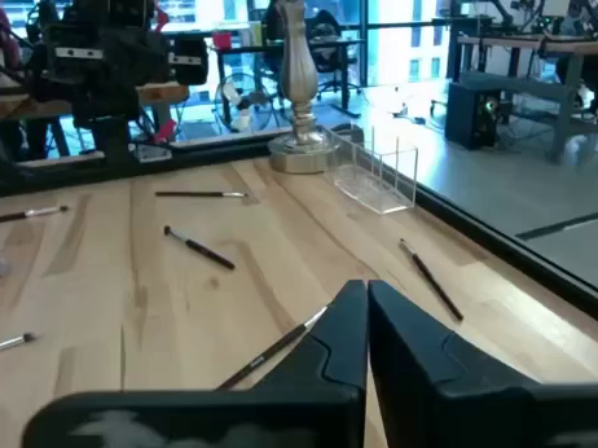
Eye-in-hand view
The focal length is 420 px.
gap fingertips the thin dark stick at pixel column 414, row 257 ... 33.5 centimeters
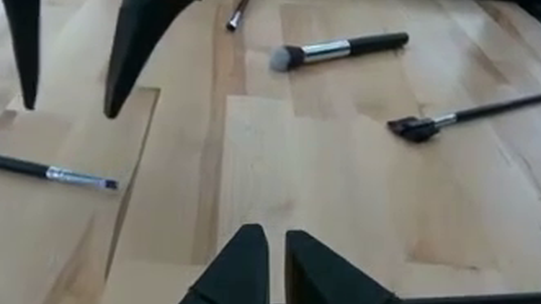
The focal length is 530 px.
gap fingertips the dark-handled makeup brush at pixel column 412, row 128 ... 24.6 centimeters
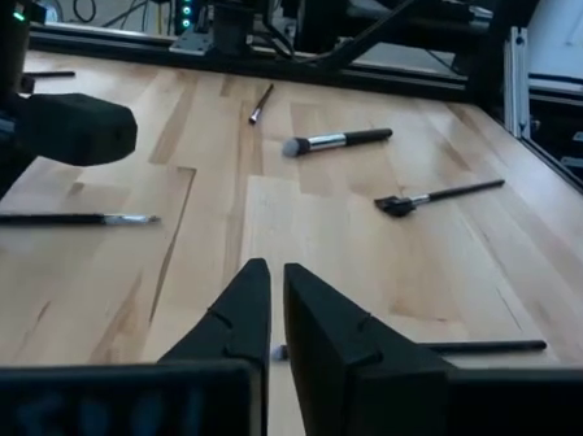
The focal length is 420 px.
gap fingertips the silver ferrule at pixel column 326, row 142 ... 32.2 centimeters
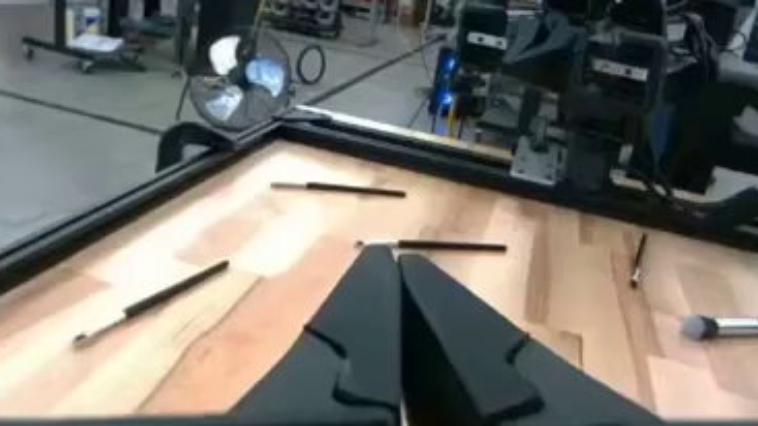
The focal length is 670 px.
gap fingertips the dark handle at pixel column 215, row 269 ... 30.9 centimeters
